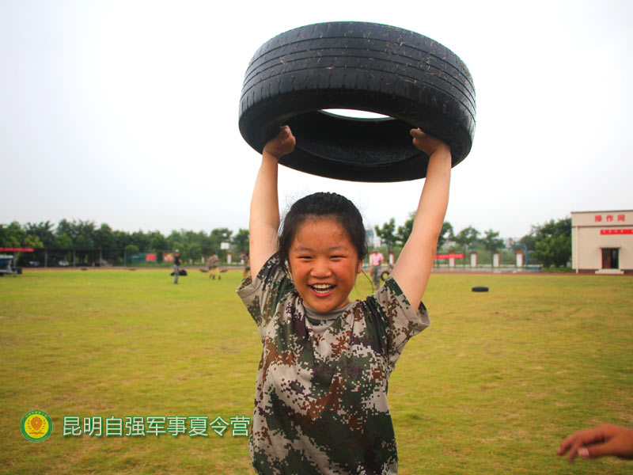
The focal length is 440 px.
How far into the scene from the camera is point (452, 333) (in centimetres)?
738

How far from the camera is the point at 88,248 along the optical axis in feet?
193

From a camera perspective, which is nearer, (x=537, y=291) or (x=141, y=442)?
(x=141, y=442)

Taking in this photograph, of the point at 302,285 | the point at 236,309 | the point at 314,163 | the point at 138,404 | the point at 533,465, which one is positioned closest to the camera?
the point at 302,285

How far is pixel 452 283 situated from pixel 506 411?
708 inches

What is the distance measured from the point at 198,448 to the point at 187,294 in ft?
40.2

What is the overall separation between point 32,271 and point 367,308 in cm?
4025

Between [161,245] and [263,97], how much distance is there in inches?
2910

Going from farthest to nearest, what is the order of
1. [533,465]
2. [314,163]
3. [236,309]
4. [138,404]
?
[236,309] → [138,404] → [533,465] → [314,163]

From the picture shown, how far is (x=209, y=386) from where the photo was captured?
4473 mm

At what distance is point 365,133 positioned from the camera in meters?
2.44

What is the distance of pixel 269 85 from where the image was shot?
5.24 ft

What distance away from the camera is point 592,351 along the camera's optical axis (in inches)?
242

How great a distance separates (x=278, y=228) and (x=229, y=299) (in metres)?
11.6

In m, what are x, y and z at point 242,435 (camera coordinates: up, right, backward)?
(-1.54, -0.58, -3.47)

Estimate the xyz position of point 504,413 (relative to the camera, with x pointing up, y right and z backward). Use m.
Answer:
(-1.50, 1.60, -3.79)

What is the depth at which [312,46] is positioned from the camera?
1559mm

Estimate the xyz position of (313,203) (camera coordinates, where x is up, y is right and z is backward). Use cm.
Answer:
(12, -1, -158)

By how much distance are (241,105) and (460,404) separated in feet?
11.2

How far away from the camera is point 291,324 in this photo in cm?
147

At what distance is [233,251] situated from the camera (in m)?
69.7

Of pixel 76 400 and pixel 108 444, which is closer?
pixel 108 444

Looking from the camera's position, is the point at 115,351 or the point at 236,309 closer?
the point at 115,351
